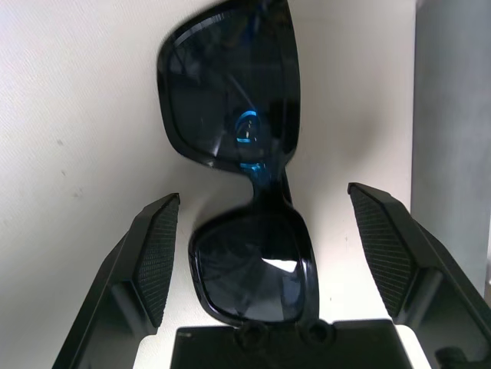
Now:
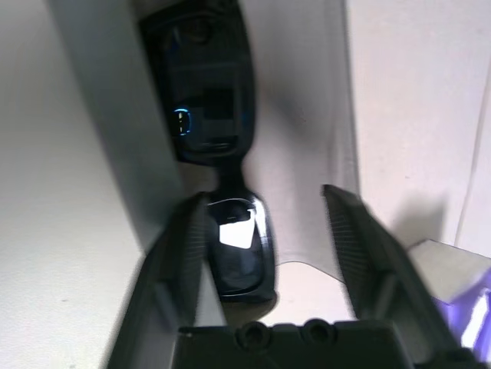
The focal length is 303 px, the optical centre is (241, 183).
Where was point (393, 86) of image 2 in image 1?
out of view
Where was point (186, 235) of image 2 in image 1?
on the gripper
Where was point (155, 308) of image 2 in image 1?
on the gripper
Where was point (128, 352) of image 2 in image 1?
on the gripper
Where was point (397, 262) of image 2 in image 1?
on the gripper
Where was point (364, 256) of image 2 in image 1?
on the gripper
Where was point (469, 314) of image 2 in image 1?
out of view
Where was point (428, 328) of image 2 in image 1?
on the gripper
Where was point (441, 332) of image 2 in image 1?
on the gripper
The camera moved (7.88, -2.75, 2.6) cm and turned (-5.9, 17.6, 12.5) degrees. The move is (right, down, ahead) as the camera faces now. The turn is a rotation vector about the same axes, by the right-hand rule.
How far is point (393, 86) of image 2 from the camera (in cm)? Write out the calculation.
In image 1: out of view, so can't triangulate
Depth by eye ≈ 20.2 cm
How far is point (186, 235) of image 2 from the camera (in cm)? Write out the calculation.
In image 1: it moves with the camera, so can't triangulate
Depth by eye ≈ 10.0 cm
